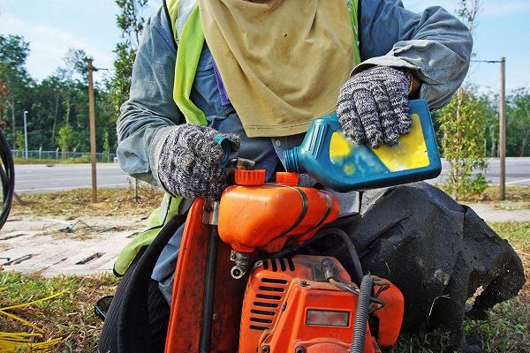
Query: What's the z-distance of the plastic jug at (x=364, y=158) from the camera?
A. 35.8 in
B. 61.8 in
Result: A. 35.8 in
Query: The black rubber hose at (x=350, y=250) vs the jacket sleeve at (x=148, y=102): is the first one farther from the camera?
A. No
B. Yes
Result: A. No
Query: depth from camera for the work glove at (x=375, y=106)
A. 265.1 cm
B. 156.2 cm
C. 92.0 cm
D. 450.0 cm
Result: C. 92.0 cm
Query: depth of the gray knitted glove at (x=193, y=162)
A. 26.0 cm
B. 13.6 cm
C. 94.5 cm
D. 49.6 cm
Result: C. 94.5 cm
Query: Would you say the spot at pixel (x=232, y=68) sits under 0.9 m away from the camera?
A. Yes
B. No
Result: B. No
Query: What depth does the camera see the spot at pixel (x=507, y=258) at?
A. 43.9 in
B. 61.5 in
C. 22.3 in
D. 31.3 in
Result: A. 43.9 in
